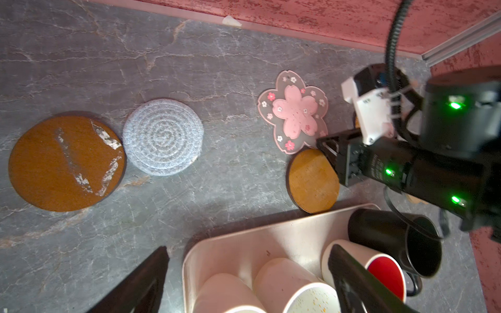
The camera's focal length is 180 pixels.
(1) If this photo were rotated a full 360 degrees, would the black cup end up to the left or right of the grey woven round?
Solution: Right.
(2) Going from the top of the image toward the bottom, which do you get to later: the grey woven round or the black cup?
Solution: The black cup.
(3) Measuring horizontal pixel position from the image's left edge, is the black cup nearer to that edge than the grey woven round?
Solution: No.
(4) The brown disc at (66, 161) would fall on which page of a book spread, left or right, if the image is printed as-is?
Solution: Left.
